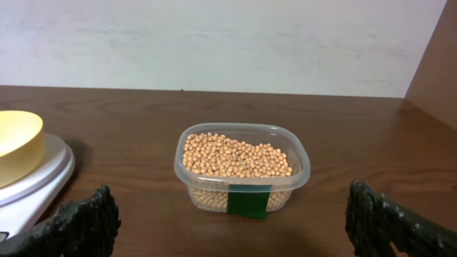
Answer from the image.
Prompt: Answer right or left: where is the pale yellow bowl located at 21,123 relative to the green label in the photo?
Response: Left.

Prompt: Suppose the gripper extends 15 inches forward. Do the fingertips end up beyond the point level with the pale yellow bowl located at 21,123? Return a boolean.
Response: True

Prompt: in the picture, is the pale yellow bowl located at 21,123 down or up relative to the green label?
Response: Up.

